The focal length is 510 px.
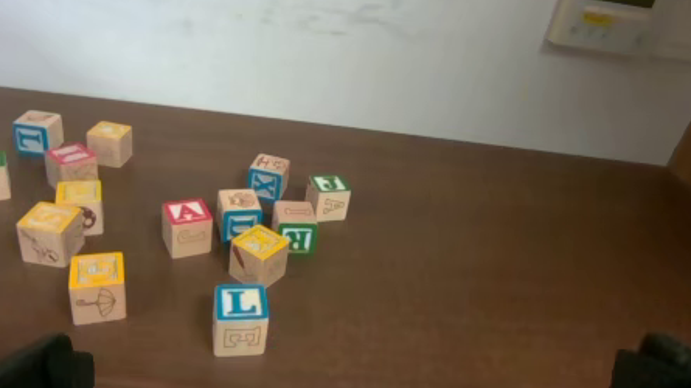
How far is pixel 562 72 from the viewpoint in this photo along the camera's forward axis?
2.136ft

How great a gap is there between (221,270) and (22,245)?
134 millimetres

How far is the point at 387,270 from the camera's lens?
404mm

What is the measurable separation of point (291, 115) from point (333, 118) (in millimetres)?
54

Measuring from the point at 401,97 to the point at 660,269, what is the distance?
33.6 cm

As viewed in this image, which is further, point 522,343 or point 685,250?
point 685,250

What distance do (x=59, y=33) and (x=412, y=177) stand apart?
1.416 feet

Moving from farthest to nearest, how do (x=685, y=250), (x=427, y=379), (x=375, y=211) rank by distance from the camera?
(x=685, y=250), (x=375, y=211), (x=427, y=379)

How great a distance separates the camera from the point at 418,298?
0.38m

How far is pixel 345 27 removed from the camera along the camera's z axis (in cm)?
58.9

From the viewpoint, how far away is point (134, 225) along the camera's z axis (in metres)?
0.39

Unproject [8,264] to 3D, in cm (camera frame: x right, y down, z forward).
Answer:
(-23.0, 4.8, 33.3)

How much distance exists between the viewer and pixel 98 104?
574mm

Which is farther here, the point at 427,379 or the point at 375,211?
the point at 375,211

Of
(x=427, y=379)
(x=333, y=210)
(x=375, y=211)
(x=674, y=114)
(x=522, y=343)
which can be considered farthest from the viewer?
(x=674, y=114)

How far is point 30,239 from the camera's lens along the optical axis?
12.95 inches

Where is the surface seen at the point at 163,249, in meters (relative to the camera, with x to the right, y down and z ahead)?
(-0.137, 0.042, 0.376)

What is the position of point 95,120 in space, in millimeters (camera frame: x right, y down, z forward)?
(-276, -81, 540)

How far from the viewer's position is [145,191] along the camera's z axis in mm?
438

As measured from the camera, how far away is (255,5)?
0.56 meters

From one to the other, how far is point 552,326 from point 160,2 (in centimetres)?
50.7

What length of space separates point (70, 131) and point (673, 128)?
0.77 m

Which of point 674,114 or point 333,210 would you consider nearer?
point 333,210
